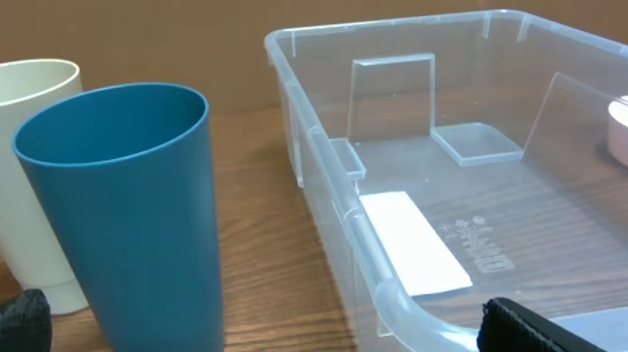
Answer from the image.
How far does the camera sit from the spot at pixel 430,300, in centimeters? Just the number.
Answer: 31.9
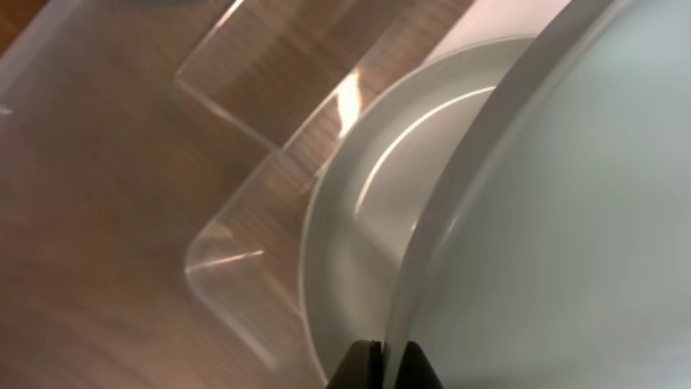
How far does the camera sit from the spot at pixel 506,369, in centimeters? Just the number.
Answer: 11.1
